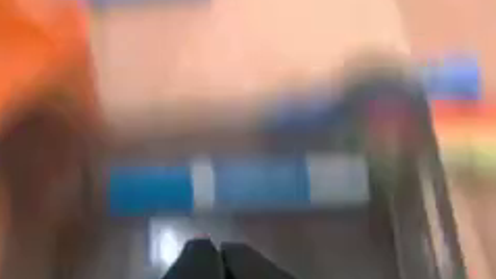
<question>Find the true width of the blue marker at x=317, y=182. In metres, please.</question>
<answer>0.027 m</answer>
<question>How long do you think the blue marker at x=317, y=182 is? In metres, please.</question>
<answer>0.138 m</answer>
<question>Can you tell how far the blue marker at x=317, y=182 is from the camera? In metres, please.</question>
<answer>0.346 m</answer>
